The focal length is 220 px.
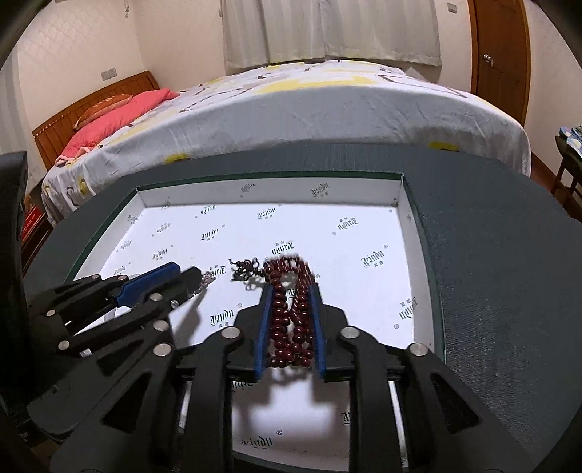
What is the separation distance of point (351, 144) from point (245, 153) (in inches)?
7.24

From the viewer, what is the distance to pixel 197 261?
18.4 centimetres

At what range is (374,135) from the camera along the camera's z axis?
0.352 metres

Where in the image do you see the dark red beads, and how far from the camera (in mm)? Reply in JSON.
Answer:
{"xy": [279, 321], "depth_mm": 108}

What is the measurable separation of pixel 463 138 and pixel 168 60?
7.433ft

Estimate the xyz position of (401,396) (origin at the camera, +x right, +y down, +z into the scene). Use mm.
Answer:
(38, 56, 55)

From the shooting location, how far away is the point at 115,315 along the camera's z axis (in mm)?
149

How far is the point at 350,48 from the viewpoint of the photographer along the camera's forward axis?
1.140 m

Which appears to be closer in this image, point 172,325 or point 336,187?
point 172,325

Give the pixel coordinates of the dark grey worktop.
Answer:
(490, 255)

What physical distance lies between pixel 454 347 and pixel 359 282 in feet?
0.273

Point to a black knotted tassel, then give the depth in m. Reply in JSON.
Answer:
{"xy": [247, 270], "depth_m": 0.166}

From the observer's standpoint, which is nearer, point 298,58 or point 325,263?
point 325,263

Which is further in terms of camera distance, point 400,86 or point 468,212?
point 400,86

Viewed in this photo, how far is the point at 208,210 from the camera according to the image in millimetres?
233

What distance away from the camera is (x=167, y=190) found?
9.62 inches

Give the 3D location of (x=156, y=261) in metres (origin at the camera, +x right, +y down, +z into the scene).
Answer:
(-0.133, 0.027, 0.193)

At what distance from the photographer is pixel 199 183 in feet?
0.750

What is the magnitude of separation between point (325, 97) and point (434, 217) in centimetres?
28.1

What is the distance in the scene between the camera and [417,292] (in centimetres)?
12.4
